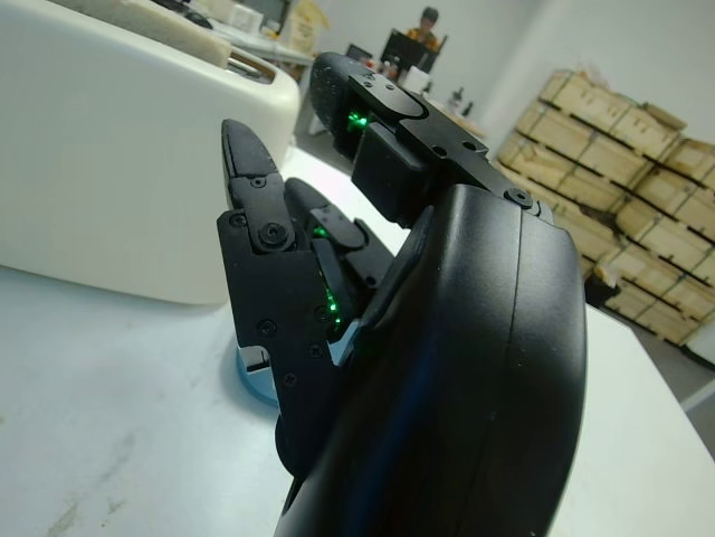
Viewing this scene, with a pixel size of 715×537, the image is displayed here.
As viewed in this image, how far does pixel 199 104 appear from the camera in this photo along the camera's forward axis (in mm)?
167

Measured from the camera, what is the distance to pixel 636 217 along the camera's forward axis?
108.38 inches

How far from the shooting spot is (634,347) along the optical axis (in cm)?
56.3

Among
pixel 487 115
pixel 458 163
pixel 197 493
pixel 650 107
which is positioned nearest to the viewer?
pixel 458 163

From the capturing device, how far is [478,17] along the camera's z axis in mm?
3397

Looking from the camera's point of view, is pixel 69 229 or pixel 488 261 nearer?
pixel 488 261

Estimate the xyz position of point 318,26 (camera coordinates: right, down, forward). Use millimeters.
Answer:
(-149, -1353, 1917)

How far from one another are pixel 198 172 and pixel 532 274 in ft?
0.59

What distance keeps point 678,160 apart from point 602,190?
0.54m

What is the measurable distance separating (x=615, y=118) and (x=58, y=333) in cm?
366.7

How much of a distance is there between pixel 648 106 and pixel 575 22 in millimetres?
946

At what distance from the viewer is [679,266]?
2661 mm

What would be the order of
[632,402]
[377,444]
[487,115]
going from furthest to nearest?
[487,115] > [632,402] > [377,444]

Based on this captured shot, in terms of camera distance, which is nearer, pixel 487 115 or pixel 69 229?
pixel 69 229

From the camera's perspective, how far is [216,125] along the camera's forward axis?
0.17m

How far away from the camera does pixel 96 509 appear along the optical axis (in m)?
0.15

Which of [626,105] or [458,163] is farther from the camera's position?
[626,105]

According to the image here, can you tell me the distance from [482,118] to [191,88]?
4.02 meters

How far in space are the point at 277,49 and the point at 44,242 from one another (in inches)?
70.50

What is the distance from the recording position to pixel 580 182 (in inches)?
117.14

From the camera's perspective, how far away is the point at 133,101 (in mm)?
162

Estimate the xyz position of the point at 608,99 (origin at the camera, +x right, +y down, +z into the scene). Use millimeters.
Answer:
(2134, -1323, 2679)

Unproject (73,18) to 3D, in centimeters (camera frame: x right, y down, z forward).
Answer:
(-12.0, -10.7, 14.3)
